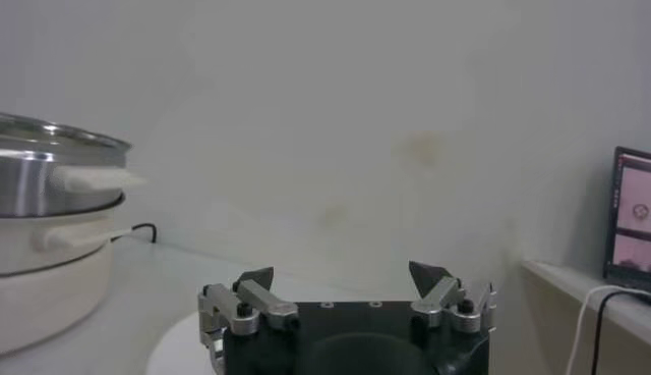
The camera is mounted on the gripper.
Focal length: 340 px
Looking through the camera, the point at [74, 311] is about 393 mm away.
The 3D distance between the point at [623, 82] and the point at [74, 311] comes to 983 mm.
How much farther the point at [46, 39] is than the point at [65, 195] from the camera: 345 mm.
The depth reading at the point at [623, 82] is 651 mm.
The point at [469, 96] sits 663 mm from the camera.
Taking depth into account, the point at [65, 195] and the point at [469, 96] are 667 mm apart.
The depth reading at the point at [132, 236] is 710 mm.
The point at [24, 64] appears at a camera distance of 692 mm.
